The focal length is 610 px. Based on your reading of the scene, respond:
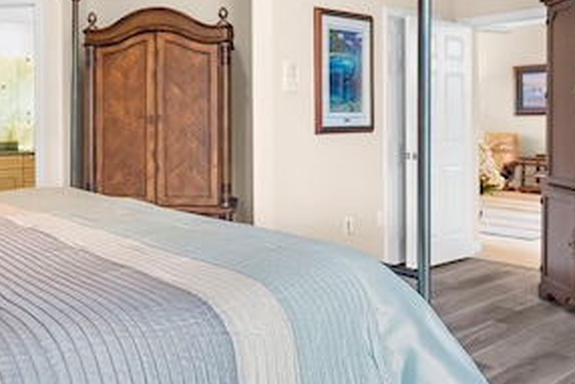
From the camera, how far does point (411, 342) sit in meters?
1.63

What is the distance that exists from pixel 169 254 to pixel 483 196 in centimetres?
794

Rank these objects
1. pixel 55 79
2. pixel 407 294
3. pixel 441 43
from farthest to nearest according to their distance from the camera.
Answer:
pixel 441 43, pixel 55 79, pixel 407 294

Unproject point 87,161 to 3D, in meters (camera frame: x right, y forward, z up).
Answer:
(-1.36, 3.97, 0.20)

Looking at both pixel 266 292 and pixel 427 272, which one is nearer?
pixel 266 292

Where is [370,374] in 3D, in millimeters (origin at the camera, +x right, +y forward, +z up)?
(178, 1562, -421)

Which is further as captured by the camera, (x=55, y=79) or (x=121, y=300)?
(x=55, y=79)

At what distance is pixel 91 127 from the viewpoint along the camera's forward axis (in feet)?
13.0

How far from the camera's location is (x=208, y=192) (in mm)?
4010

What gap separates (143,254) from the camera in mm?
1589

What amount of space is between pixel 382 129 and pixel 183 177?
1738 mm

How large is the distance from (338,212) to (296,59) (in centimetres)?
117

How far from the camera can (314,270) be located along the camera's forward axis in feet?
5.02

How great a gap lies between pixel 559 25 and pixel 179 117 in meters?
2.50

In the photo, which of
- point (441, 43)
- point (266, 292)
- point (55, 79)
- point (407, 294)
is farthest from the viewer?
point (441, 43)

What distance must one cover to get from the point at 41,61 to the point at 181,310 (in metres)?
3.21

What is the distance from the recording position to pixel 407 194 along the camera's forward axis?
205 inches

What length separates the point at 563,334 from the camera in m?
3.81

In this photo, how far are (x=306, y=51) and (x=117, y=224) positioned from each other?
259cm

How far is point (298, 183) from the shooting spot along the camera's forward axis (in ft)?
14.1

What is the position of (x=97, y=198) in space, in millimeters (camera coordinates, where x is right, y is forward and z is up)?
(-807, 2500, -29)

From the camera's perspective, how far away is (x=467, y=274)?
16.8ft

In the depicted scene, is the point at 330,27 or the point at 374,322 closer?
the point at 374,322
